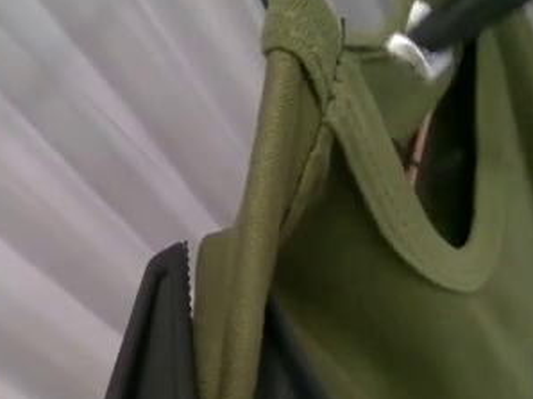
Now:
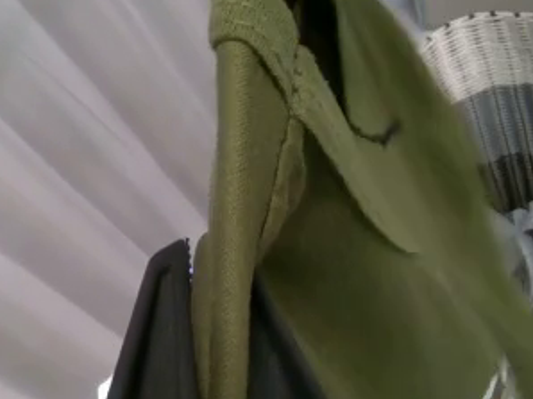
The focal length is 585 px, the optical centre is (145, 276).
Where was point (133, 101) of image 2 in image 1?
[168, 124]
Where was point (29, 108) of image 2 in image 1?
[67, 129]
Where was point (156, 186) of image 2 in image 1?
[187, 208]
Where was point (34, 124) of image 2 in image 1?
[72, 144]
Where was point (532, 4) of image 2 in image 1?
out of view
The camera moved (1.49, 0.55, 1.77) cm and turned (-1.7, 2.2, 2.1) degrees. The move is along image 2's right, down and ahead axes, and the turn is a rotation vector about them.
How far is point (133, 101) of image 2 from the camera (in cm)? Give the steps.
Same point in image 1: (168, 124)
Lens distortion: small
Corrected for the turn = (168, 124) rotated by (1.7, -2.2, -2.1) degrees = (140, 105)
Shift in x = 140 − 133 = 7 px, too small to triangulate
Estimated depth ≈ 129.6 cm
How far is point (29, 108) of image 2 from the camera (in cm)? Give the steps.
Same point in image 1: (67, 129)
Lens distortion: small
Corrected for the turn = (67, 129) rotated by (1.7, -2.2, -2.1) degrees = (38, 113)
Shift in x = 38 − 29 = 9 px, too small to triangulate
Estimated depth ≈ 114.7 cm
